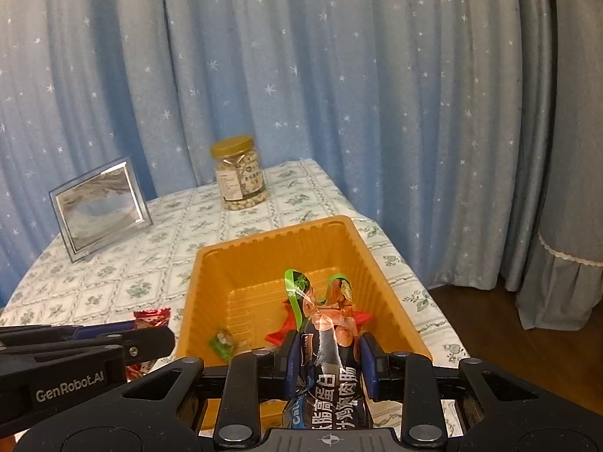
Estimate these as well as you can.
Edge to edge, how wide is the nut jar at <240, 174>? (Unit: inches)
3.8

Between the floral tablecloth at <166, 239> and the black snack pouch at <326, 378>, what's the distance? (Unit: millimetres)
592

